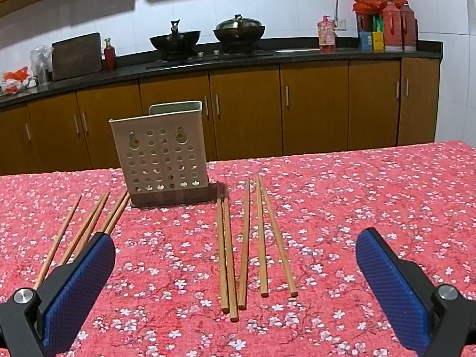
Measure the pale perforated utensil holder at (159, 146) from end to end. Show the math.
Physical size ≈ 15.7 cm
Edges: (154, 104), (164, 204)
Size in pixels = sqrt((164 - 154)^2 + (204 - 104)^2) = 100 px
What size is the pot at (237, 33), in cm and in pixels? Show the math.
Physical size ≈ 23.1 cm
Edges: (230, 18), (252, 49)
Size in pixels = sqrt((252 - 230)^2 + (49 - 18)^2) = 38 px
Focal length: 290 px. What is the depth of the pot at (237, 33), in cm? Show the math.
Depth = focal length * physical size / size in pixels = 290 * 23.1 / 38 = 176.3 cm
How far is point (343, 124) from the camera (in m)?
1.66
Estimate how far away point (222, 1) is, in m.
1.88
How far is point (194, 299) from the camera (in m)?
0.26
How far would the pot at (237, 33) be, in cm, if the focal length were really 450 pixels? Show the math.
Depth = focal length * physical size / size in pixels = 450 * 23.1 / 38 = 273.6 cm
